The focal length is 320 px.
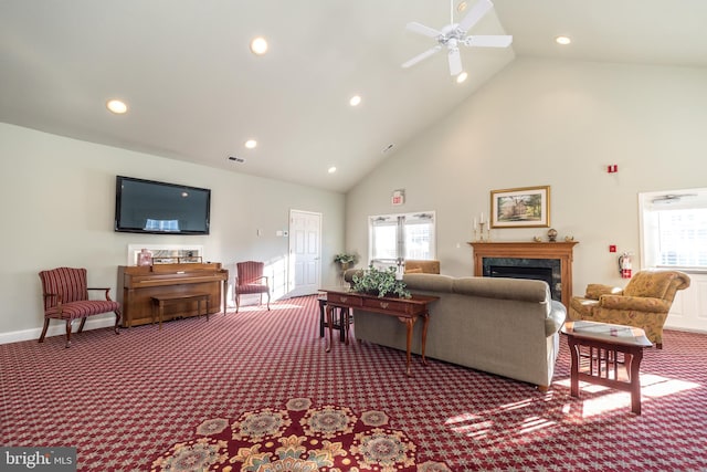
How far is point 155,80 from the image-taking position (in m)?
4.07

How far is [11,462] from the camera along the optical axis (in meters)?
1.80

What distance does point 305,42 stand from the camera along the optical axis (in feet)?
13.8

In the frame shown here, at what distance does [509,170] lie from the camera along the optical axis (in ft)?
20.6

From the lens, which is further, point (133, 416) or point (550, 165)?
point (550, 165)

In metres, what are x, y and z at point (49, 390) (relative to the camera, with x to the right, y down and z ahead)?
(-2.55, 1.30, 2.72)

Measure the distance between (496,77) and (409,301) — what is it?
18.2 feet

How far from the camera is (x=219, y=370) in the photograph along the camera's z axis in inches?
126

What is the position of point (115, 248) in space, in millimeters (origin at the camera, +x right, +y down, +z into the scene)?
(-3660, 187, 4996)

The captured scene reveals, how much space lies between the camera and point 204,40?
149 inches

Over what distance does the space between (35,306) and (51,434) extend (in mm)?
3174

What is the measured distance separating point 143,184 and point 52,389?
335 cm

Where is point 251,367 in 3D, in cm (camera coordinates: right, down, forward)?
(-103, 133, 329)

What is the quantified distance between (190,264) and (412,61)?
456 centimetres

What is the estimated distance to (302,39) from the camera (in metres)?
4.15

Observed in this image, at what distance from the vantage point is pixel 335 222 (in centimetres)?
885

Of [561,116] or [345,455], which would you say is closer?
[345,455]

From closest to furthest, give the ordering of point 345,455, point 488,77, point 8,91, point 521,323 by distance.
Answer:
point 345,455 → point 521,323 → point 8,91 → point 488,77

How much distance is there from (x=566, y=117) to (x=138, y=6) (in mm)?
6373

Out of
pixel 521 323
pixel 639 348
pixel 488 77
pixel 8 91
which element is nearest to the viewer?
pixel 639 348

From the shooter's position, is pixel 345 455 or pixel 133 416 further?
pixel 133 416

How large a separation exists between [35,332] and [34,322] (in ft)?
0.43

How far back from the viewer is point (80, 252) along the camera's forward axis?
15.3 ft
